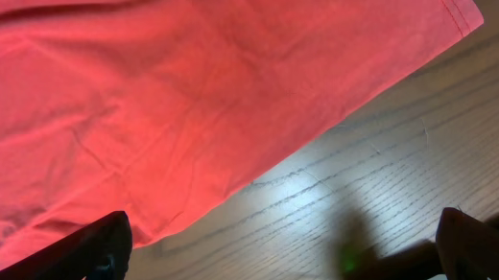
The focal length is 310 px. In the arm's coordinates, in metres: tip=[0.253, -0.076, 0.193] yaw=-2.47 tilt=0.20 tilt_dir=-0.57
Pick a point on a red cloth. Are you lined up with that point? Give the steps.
Red cloth: pixel (174, 61)
Spot straight below the gripper: (297, 107)
Gap right in the picture ≈ -0.116 m
Gap up in the picture ≈ 0.042 m
Picture right, in the arm's axes = (cos(yaw), sin(yaw)) = (cos(-2.47), sin(-2.47)) = (-0.783, -0.622)
Picture up, in the arm's axes = (-sin(yaw), cos(yaw)) = (0.622, -0.783)
Move = gap right * picture right + gap up * picture up = -0.116 * (-0.783, -0.622) + 0.042 * (0.622, -0.783) = (0.117, 0.039) m
Target = tip + move = (0.253, -0.076) + (0.117, 0.039) = (0.370, -0.037) m
Distance to move = sqrt(0.117^2 + 0.039^2) = 0.123 m
Lined up (within 0.02 m)? 0.123 >= 0.02, so no
